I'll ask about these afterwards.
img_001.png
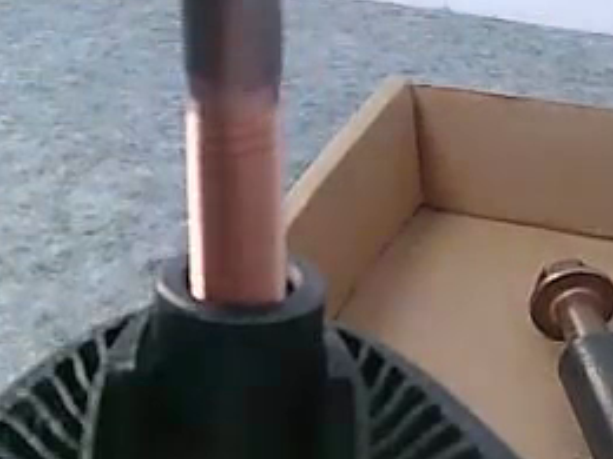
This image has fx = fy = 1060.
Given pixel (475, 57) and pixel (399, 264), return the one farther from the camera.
pixel (475, 57)
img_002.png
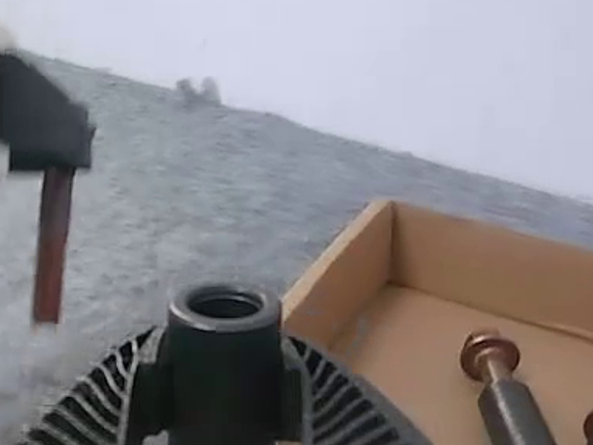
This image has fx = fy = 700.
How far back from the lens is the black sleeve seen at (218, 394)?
around 0.112 m
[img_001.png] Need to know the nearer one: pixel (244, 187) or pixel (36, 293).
pixel (244, 187)
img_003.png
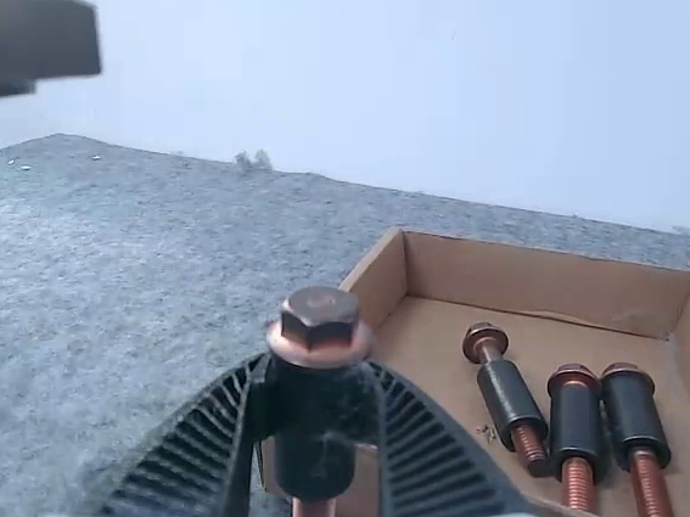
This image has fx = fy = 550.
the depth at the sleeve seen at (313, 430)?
around 0.113 m
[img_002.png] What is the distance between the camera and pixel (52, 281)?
around 0.186 m
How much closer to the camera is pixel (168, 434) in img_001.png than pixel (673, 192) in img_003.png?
0.254 m
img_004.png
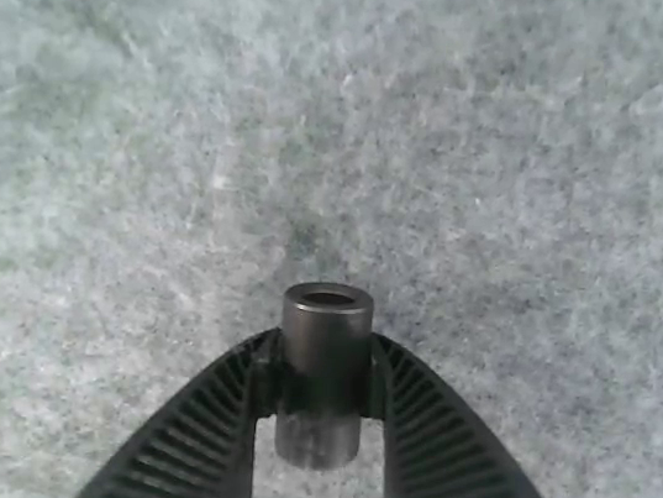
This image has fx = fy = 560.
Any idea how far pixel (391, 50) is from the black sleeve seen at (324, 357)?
around 0.072 m
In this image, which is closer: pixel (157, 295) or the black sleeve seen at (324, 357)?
the black sleeve seen at (324, 357)
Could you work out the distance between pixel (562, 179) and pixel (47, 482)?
around 0.149 m
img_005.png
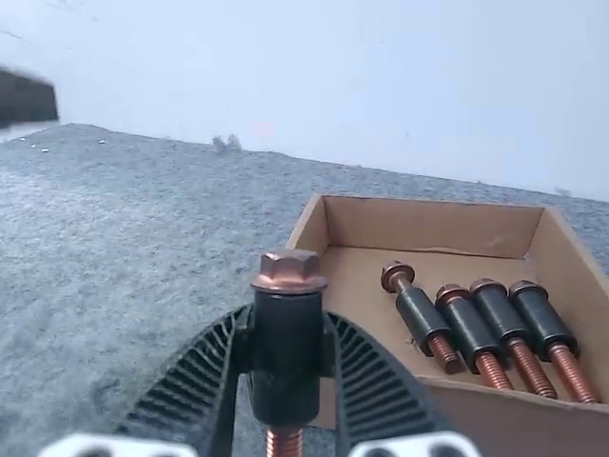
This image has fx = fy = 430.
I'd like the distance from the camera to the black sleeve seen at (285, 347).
around 0.113 m
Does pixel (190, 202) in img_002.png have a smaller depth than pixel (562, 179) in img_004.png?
no
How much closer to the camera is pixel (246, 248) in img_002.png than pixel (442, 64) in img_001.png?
0.074 m
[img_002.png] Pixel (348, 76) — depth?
around 0.464 m
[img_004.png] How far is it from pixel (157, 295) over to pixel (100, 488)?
around 0.061 m
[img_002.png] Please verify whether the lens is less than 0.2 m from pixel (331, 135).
no
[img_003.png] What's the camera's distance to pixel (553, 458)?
around 0.194 m
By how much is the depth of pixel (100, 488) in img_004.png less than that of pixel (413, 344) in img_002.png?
0.192 m
